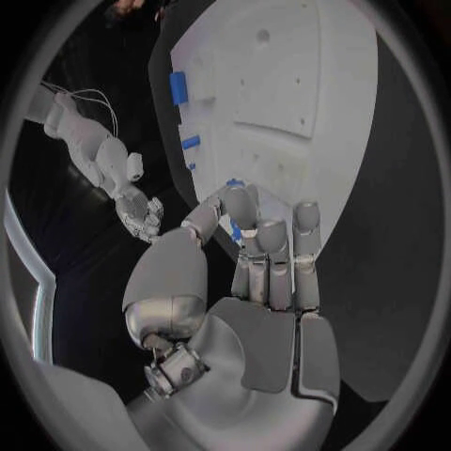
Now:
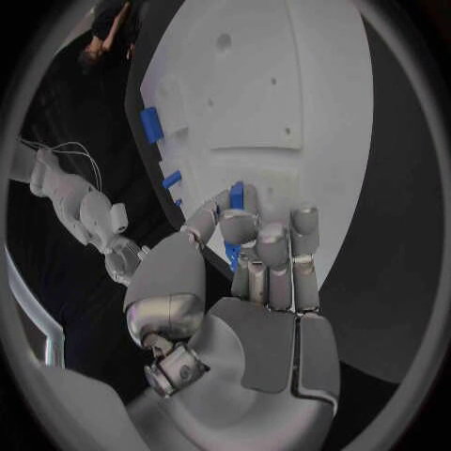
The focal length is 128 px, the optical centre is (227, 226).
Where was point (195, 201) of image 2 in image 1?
[209, 167]
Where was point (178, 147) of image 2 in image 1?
[201, 114]
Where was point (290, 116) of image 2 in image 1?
[306, 111]
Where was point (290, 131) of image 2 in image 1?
[304, 121]
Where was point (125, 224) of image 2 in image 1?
[140, 173]
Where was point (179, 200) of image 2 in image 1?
[193, 164]
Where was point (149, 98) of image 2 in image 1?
[181, 63]
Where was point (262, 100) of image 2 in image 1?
[286, 92]
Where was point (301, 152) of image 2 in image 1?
[310, 140]
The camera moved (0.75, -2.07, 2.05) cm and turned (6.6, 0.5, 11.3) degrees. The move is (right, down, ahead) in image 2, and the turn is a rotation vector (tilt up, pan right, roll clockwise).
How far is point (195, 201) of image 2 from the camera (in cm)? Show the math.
Match in image 1: (209, 167)
Lens distortion: too large to triangulate
Depth ≈ 25.5 cm
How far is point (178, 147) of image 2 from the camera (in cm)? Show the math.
Match in image 1: (201, 114)
Lens distortion: too large to triangulate
Depth ≈ 20.6 cm
